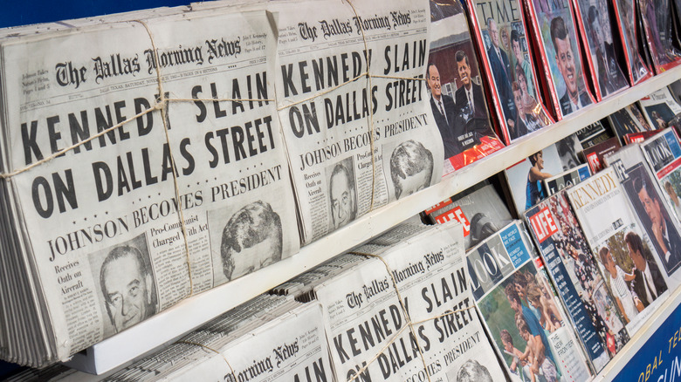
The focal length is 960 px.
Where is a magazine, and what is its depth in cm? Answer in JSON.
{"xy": [581, 281], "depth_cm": 196.2}
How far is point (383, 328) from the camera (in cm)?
146.3
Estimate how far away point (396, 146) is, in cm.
148.4
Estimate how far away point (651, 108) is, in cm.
248.8
